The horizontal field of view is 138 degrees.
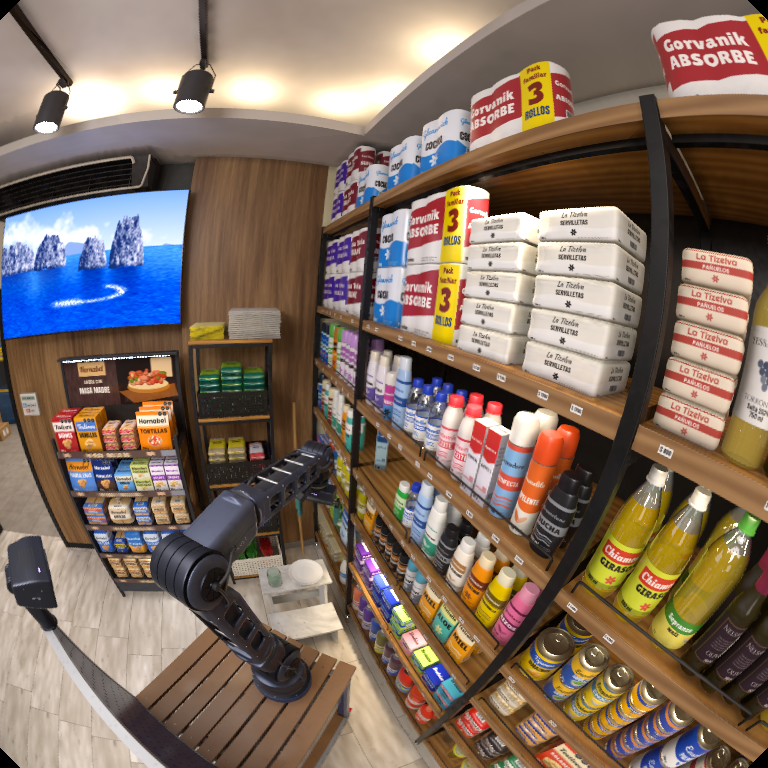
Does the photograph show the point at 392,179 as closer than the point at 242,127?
Yes

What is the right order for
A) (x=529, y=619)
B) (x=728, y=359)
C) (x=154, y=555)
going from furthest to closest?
(x=529, y=619) > (x=154, y=555) > (x=728, y=359)

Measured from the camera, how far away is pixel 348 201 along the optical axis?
1393 millimetres

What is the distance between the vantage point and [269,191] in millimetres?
1527

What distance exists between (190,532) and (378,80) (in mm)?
1707

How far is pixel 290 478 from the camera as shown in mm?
662

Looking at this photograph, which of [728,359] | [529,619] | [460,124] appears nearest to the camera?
[728,359]

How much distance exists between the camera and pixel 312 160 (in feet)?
4.979

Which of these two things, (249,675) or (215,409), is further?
(215,409)

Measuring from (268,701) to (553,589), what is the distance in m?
0.959

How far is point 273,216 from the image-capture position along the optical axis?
1.589 meters

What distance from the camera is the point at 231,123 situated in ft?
3.211

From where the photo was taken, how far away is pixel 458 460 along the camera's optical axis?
742 mm

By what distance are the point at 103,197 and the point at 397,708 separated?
322.8 centimetres

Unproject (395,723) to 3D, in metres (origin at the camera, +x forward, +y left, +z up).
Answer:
(1.010, -0.062, -1.824)

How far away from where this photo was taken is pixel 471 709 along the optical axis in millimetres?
645

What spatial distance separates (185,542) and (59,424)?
1499 mm

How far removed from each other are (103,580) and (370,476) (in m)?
2.357

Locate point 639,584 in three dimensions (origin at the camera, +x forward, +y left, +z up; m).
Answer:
(0.305, -0.390, -0.306)

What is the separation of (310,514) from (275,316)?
61.86 inches

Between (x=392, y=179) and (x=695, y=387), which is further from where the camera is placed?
(x=392, y=179)

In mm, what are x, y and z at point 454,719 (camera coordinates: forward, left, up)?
(707, -269, -1279)

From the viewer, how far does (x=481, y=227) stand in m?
0.612
